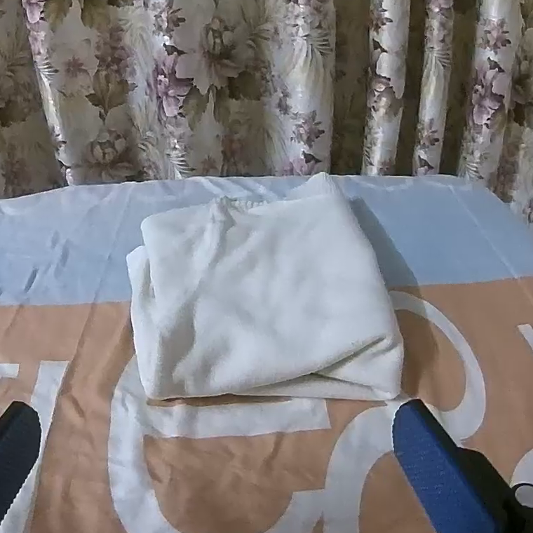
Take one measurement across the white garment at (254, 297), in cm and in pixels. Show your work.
Real span ≈ 19.2 cm
Endpoints: (131, 311), (384, 284)
Span in pixels = √((384 − 131)² + (311 − 284)²) = 254 px
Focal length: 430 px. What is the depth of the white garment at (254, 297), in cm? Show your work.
Depth = focal length × real span / span in pixels = 430 × 19.2 / 254 = 32.5 cm
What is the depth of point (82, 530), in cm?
22.3
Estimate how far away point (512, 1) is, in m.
0.45
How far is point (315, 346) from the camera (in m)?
0.28
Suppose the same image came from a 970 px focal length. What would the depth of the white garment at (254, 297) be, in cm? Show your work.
Depth = focal length × real span / span in pixels = 970 × 19.2 / 254 = 73.3 cm
